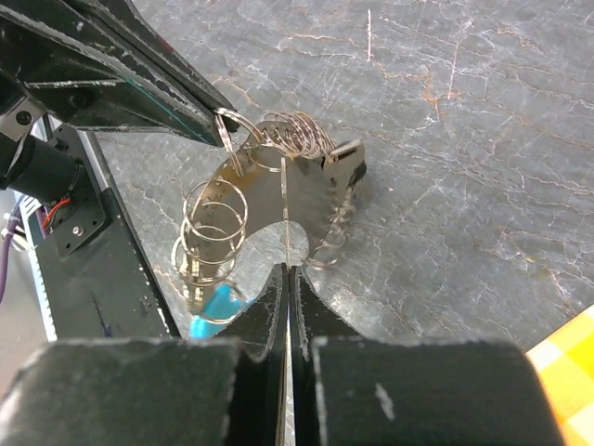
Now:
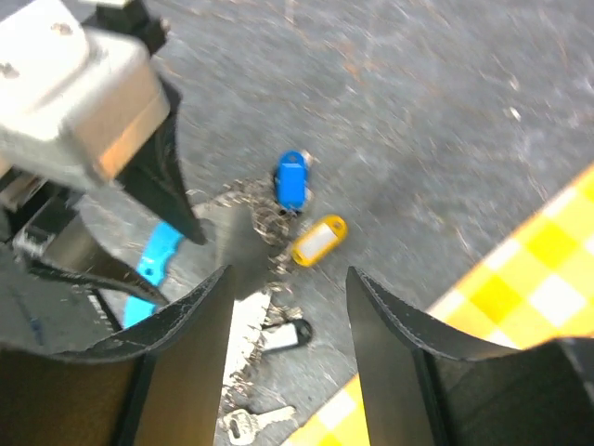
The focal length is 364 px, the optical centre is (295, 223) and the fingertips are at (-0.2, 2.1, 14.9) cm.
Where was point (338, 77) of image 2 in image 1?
[416, 107]
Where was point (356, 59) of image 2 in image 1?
[438, 89]
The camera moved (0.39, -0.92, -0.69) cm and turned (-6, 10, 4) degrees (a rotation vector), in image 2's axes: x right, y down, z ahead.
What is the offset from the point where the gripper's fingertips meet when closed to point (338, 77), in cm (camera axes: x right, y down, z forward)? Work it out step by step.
In image 1: (416, 107)
Lens distortion: small
With the camera's turn undone = (416, 107) rotated by (6, -10, -4) degrees = (342, 63)
Parallax in y = 63 − 77 = -14 px
Pixels from centre = 63 − 223 = -160 px
Depth = (focal length × move down − pixels from centre × move ahead) / parallax = (364 × (-0.92) − (-160) × (-0.69)) / (-14) = (-334.88 − 110.4) / (-14) = -445.28 / (-14) = 31.8 cm
Right of the camera = (x − centre x) × depth / focal length = (338 − 295) × 31.8 / 364 = 3.8 cm
Down from the camera = (y − centre y) × depth / focal length = (77 − 223) × 31.8 / 364 = -12.8 cm
From the fingertips = (right, down, depth) − fingertips = (3.8, -12.8, 31.8) − (-0.2, 2.1, 14.9) = (4.0, -14.9, 16.9) cm
If I closed now, would that point be between the fingertips? no
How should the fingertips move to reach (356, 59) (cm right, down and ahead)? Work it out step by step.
In image 1: (438, 89)
Lens distortion: small
With the camera's turn undone = (438, 89) rotated by (6, -10, -4) degrees = (363, 44)
Parallax in y = 44 − 59 = -15 px
Pixels from centre = 44 − 223 = -179 px
Depth = (focal length × move down − pixels from centre × move ahead) / parallax = (364 × (-0.92) − (-179) × (-0.69)) / (-15) = (-334.88 − 123.51) / (-15) = -458.39 / (-15) = 30.6 cm
Right of the camera ≈ 5.2 cm
Down from the camera ≈ -14.0 cm
From the fingertips = (right, down, depth) − fingertips = (5.2, -14.0, 30.6) − (-0.2, 2.1, 14.9) = (5.4, -16.1, 15.7) cm
If I closed now, would that point be between the fingertips? no
